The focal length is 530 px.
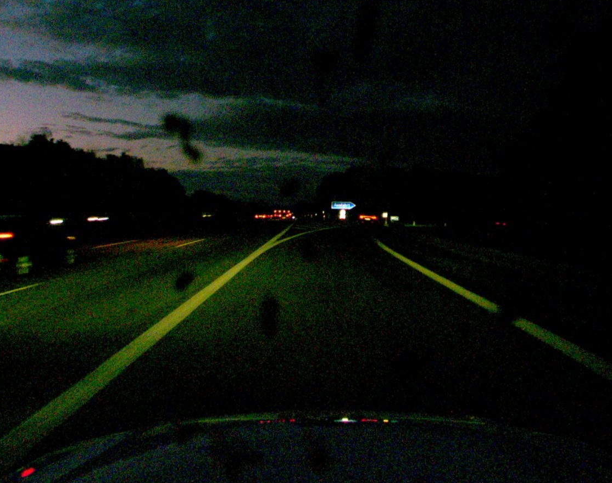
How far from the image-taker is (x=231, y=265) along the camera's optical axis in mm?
14717

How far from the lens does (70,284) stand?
37.0 ft

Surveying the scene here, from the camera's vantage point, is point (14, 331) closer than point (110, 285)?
Yes

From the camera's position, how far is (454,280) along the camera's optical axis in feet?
37.5

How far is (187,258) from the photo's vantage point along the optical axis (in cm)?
1696

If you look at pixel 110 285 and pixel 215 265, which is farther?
pixel 215 265

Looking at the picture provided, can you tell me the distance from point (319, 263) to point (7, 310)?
27.1ft

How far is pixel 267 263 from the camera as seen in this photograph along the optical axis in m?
15.2

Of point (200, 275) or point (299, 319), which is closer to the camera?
point (299, 319)

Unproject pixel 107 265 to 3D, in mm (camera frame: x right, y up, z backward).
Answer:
(-5622, -666, -15236)

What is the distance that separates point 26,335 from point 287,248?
48.2 ft

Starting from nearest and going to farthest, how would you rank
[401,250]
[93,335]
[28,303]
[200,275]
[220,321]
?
[93,335] < [220,321] < [28,303] < [200,275] < [401,250]

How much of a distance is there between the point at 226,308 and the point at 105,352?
8.57ft

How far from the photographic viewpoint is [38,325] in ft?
23.9

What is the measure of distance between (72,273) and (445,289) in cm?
912

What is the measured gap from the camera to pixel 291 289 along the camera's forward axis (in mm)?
10115

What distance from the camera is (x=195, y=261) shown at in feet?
52.1

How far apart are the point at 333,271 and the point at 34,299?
6526 mm

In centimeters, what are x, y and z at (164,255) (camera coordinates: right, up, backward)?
(-481, -47, -1824)

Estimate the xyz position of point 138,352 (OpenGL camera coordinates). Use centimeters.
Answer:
(-180, -117, -582)

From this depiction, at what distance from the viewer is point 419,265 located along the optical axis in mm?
14623

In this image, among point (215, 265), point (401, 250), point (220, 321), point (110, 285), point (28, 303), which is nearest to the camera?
point (220, 321)

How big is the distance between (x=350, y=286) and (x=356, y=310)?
8.49ft
